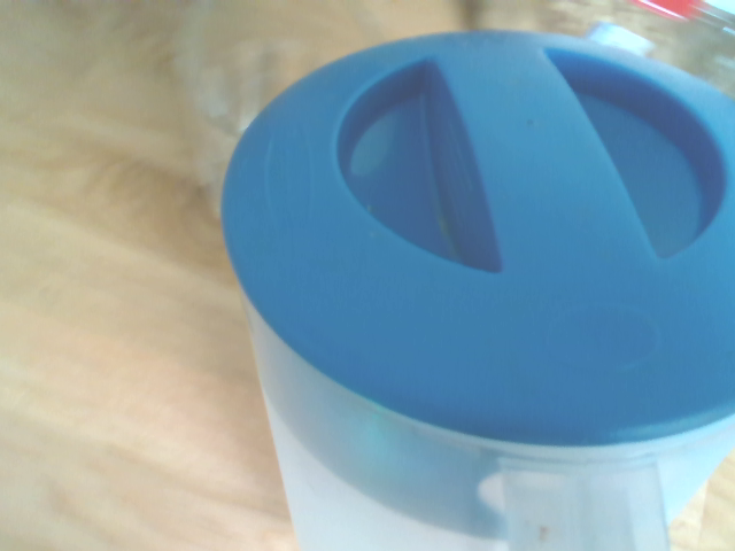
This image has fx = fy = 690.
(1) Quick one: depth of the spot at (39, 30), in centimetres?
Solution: 41.8
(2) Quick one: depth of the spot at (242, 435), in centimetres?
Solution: 39.3
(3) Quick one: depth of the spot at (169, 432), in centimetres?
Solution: 38.5
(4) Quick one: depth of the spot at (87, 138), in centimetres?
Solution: 41.2
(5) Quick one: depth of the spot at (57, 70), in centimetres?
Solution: 41.6
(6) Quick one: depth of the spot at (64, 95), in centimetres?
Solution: 41.4
